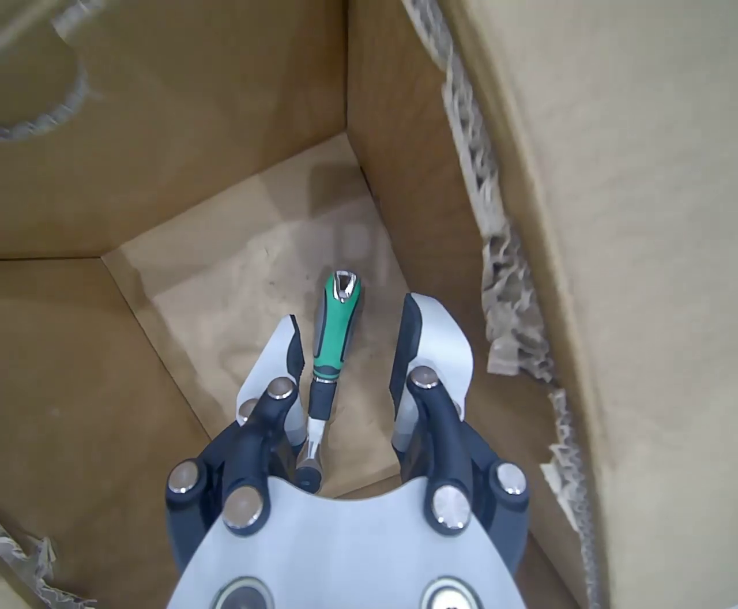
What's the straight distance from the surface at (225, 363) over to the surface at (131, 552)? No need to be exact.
127 mm
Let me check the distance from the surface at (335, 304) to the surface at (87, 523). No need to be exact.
183 mm
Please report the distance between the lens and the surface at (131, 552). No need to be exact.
155 mm
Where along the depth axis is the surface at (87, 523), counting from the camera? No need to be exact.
140 mm
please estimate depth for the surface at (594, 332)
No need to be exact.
70 mm
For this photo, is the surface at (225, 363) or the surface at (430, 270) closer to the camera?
the surface at (430, 270)
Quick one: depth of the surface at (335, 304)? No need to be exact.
206 mm
